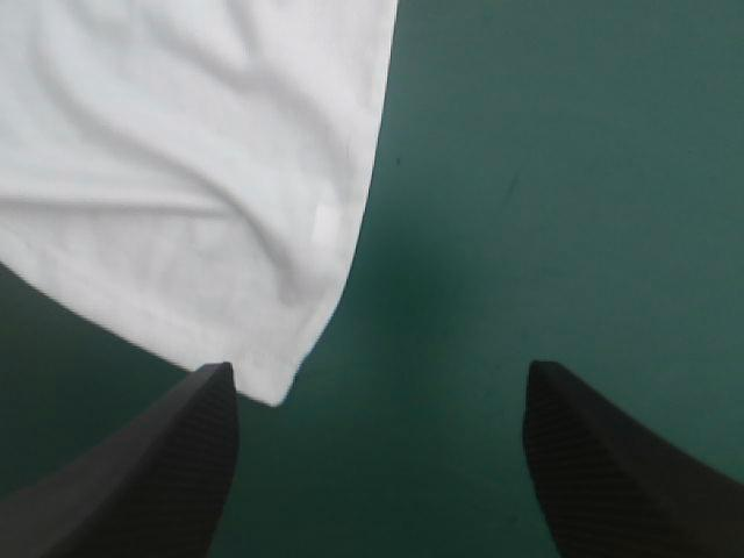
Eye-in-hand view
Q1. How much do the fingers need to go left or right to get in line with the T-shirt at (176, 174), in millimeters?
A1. 96 to the left

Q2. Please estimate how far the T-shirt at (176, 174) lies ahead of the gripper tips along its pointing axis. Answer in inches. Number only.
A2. 6.7

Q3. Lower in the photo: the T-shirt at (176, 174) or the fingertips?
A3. the fingertips

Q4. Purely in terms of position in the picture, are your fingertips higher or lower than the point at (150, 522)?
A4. higher

